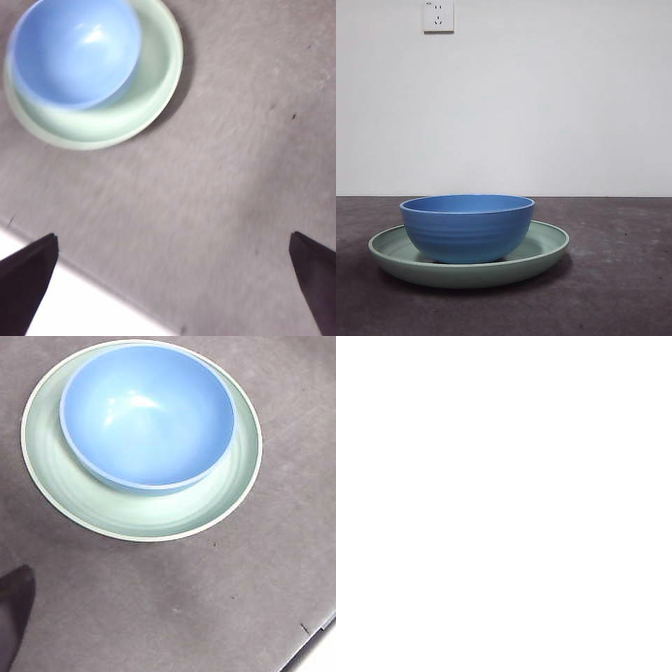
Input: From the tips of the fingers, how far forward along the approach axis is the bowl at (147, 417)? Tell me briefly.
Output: Looks like 0.282 meters.
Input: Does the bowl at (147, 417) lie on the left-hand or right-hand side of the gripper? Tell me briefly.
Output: From what I can see, left.
